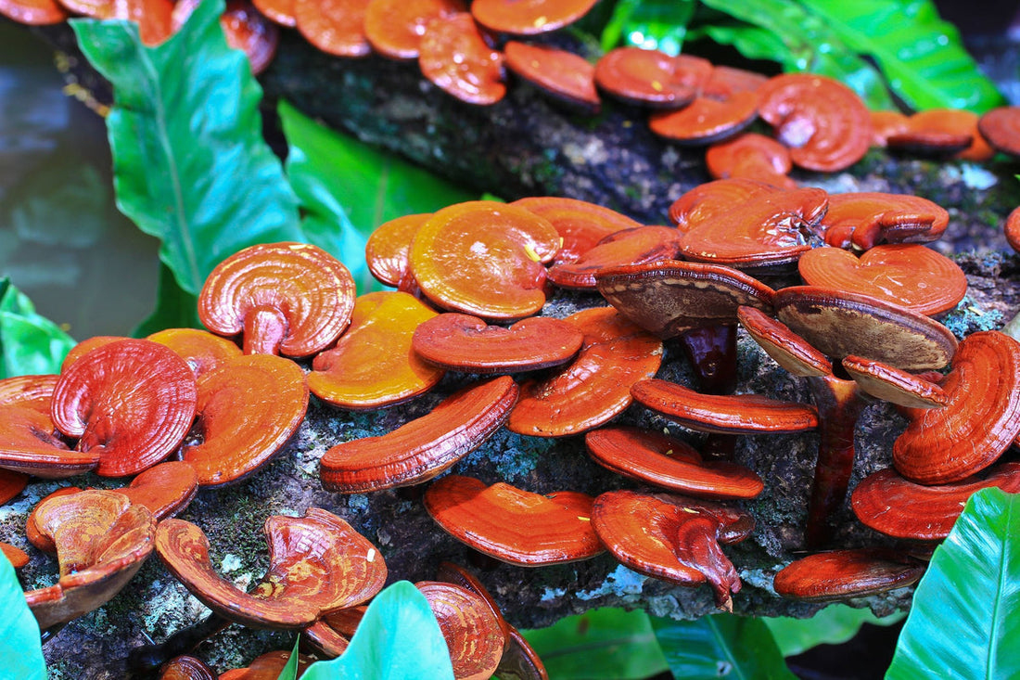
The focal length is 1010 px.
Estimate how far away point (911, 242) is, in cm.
55.0
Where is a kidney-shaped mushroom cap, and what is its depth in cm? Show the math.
Location: (291, 575)
Edge pixels: (166, 567), (385, 570)
Size in pixels = √((385 − 166)² + (570 − 567)²) = 219 px
Real size ≈ 10.0 cm
Distance = focal length × real size / size in pixels = 1010 × 10.0 / 219 = 46.1 cm
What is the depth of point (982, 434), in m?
0.46
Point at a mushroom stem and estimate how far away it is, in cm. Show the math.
Location: (832, 453)
Edge pixels: (817, 546), (842, 378)
Size in pixels = √((842 − 817)² + (546 − 378)²) = 170 px
Real size ≈ 8.4 cm
Distance = focal length × real size / size in pixels = 1010 × 8.4 / 170 = 49.9 cm
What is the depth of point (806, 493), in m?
0.54
